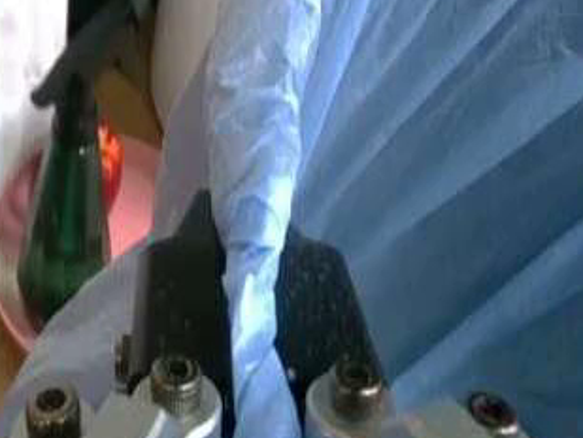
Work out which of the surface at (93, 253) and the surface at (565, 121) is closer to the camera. the surface at (565, 121)
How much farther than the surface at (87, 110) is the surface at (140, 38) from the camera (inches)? ~13 inches
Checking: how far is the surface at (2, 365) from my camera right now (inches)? ~19 inches
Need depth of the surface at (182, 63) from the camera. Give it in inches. ~25 inches
